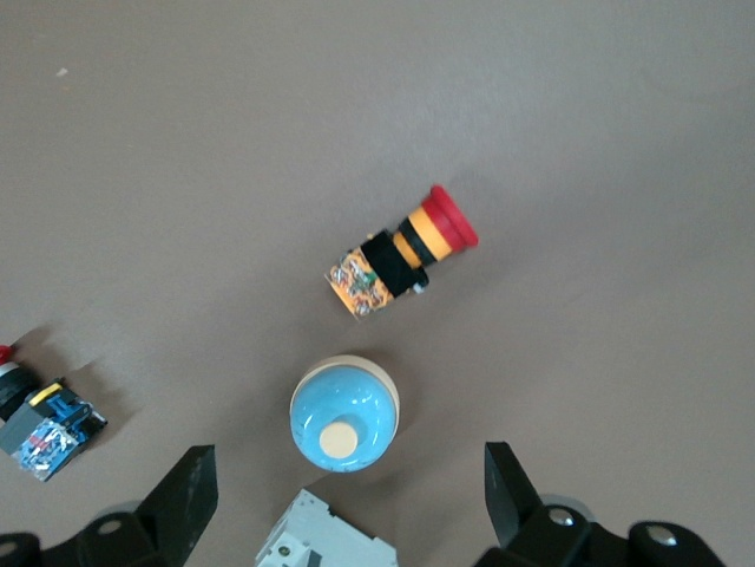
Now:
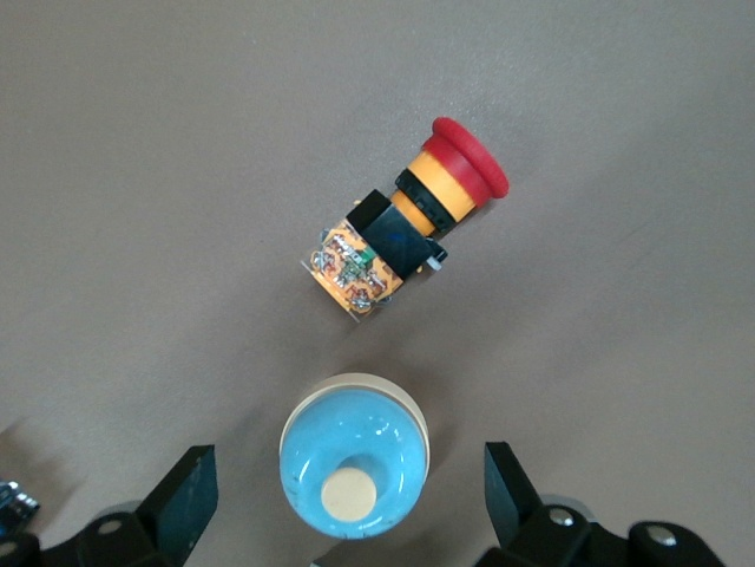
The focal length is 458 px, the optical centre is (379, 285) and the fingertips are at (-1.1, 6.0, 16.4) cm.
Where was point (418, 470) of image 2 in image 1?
[388, 430]
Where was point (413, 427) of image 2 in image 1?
[388, 399]
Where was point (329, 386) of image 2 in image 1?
[332, 363]
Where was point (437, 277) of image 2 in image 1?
[419, 297]
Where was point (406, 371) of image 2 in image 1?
[389, 358]
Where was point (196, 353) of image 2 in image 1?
[236, 326]
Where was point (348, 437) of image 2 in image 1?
[342, 401]
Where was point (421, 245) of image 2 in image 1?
[411, 274]
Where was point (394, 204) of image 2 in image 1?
[395, 244]
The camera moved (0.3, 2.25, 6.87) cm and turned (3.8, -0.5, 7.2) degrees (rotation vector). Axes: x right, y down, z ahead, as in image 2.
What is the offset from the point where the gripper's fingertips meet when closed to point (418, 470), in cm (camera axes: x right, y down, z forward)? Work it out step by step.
Same point in image 1: (388, 430)
Lens distortion: small
Without the rotation = (388, 430) rotated by (-3.8, 0.5, -7.2) degrees = (413, 462)
Shift in y = 462 - 470 = -8 px, too small to triangulate
Estimated depth ~ 17.9 cm
Right of the camera = (x - centre x) * depth / focal length = (418 - 379) * 17.9 / 458 = 1.5 cm
Down from the camera = (y - centre y) * depth / focal length = (470 - 285) * 17.9 / 458 = 7.2 cm
From the fingertips = (right, down, depth) - fingertips = (1.5, 7.2, 17.9) - (-1.1, 6.0, 16.4) = (2.6, 1.2, 1.5) cm
If I closed now, would that point be between the fingertips? maybe
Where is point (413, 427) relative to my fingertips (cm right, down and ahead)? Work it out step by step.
Same point in image 1: (388, 399)
Lens distortion: small
Without the rotation = (388, 399) rotated by (-3.8, 0.5, -7.2) degrees = (409, 429)
Shift in x = 409 - 413 = -4 px, too small to triangulate
Estimated depth ~ 18.3 cm
Right of the camera = (x - centre x) * depth / focal length = (413 - 379) * 18.3 / 458 = 1.4 cm
Down from the camera = (y - centre y) * depth / focal length = (427 - 285) * 18.3 / 458 = 5.7 cm
From the fingertips = (right, down, depth) - fingertips = (1.4, 5.7, 18.3) - (-1.1, 6.0, 16.4) = (2.5, -0.3, 1.9) cm
If I closed now, would that point be between the fingertips? no
